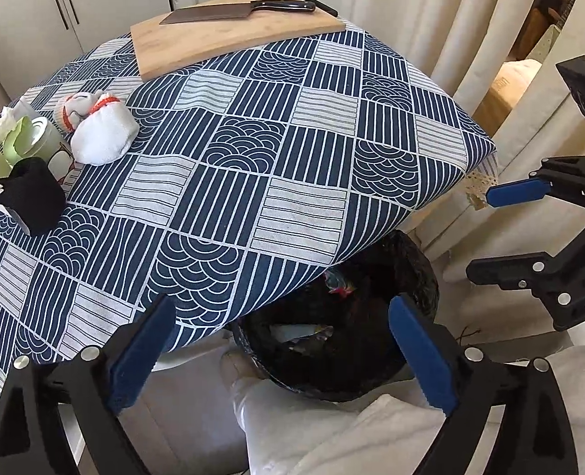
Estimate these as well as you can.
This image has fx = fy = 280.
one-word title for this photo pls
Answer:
Tabletop
Say the depth of the table at 281,151. I need it in centimetres.
Answer:
Approx. 26.9cm.
depth from camera for pixel 107,161
I need it in centimetres.
Answer:
Approx. 24.4cm.
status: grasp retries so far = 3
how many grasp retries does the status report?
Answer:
3 retries
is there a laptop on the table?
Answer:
No, there's no laptop on the table.
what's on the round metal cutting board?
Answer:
It's wooden, with a dark-handled tool on it.
